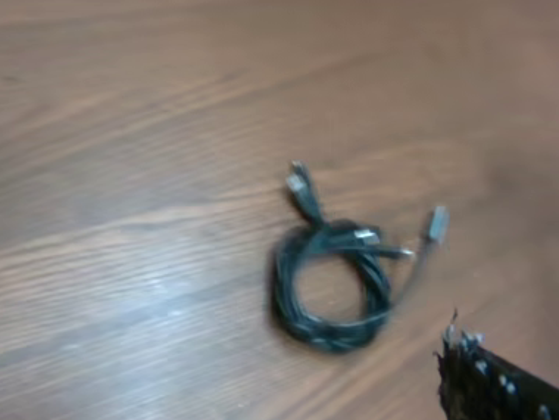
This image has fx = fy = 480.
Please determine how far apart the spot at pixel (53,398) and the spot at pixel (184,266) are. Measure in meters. 0.13 m
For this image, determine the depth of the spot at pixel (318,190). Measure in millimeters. 451 mm
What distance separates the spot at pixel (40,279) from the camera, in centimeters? 33 cm
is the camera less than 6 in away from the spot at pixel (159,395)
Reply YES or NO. NO
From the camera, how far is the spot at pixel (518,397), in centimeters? 8 cm
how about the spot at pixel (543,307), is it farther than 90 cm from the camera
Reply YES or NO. NO
